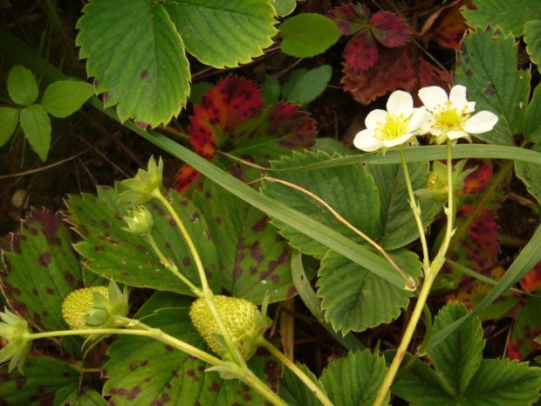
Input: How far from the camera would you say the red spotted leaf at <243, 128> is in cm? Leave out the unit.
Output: 27.5
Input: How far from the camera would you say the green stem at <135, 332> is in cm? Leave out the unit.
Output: 20.4
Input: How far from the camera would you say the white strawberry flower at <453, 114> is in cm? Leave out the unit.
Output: 21.6
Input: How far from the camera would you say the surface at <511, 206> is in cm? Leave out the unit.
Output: 30.2
